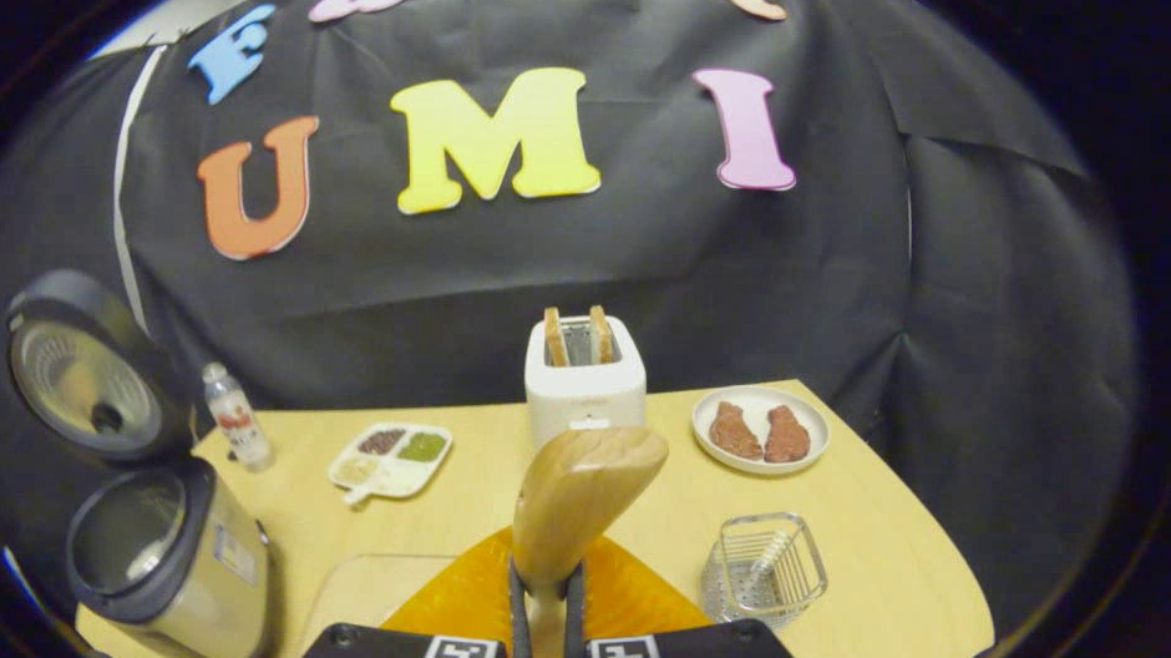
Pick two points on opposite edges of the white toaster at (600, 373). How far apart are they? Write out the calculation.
Actual size ≈ 12.4 cm
Edges: (525, 387), (643, 366)
Size in pixels = sqrt((643 - 525)^2 + (387 - 366)^2) = 120 px
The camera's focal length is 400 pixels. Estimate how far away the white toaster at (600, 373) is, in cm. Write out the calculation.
Depth = focal length * actual size / size in pixels = 400 * 12.4 / 120 = 41.3 cm
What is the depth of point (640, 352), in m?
0.73
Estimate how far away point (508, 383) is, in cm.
74.9
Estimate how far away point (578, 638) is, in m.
0.07
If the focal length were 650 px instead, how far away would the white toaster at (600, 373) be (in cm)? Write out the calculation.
Depth = focal length * actual size / size in pixels = 650 * 12.4 / 120 = 67.2 cm
